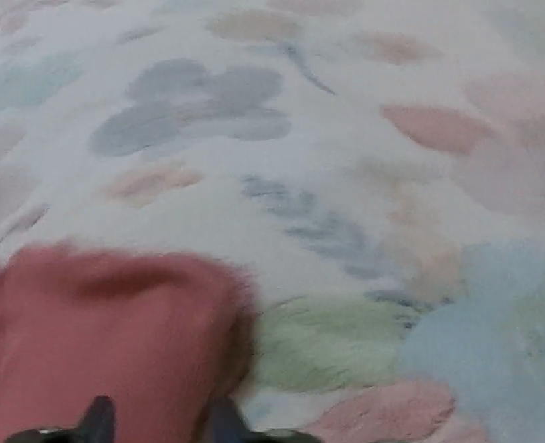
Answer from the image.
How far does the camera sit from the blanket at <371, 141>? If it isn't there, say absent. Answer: approx. 0.351 meters
